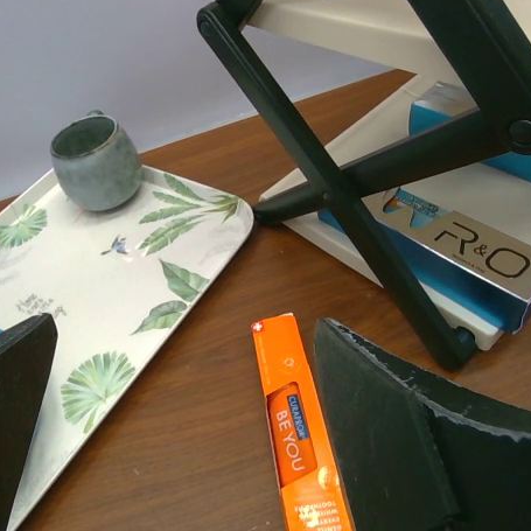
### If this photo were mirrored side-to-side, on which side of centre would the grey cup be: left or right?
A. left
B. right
B. right

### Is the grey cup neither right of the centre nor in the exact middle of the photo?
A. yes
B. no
A. yes

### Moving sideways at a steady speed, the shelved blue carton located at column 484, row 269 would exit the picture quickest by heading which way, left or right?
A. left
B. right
B. right

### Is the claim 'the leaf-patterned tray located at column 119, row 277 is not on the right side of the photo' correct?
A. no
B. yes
B. yes

